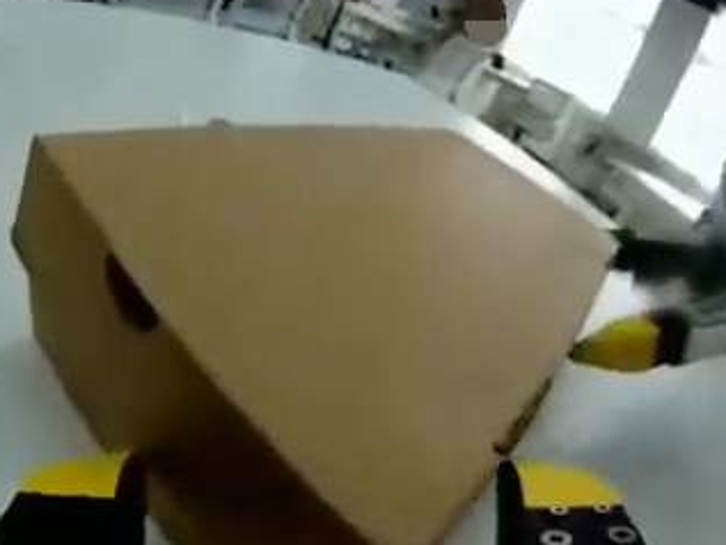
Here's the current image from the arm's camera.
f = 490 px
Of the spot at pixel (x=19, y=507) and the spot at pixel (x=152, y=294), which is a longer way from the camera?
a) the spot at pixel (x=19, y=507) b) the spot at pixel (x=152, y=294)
b
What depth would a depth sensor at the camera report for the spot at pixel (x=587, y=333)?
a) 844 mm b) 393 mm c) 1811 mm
b
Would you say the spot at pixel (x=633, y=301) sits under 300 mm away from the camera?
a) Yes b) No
b
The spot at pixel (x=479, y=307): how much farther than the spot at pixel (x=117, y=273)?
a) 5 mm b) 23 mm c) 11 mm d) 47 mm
d
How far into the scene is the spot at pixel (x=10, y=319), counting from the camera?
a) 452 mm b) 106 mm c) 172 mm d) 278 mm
c
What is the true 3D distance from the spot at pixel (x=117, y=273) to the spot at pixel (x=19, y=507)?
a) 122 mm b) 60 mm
b
